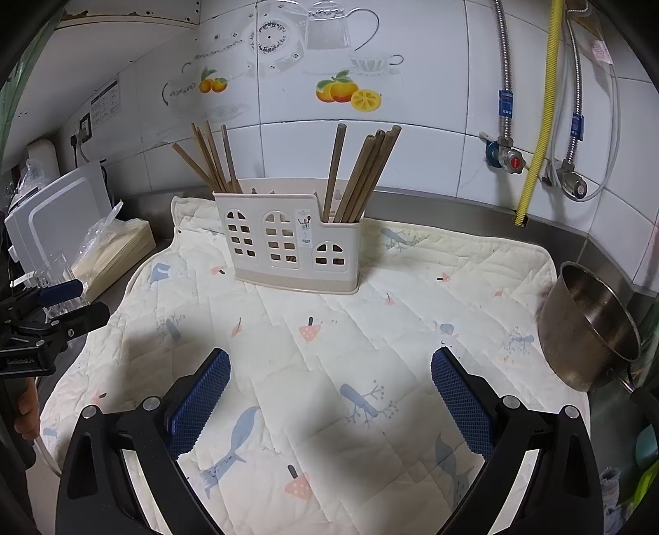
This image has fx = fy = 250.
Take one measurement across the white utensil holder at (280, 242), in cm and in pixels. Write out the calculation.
True size: about 15.3 cm
Opposite edges: (285, 288), (287, 178)
Apparent size = sqrt((287 - 285)^2 + (288 - 178)^2) = 110 px
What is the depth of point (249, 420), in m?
0.203
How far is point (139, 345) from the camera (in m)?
0.262
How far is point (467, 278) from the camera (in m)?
0.361
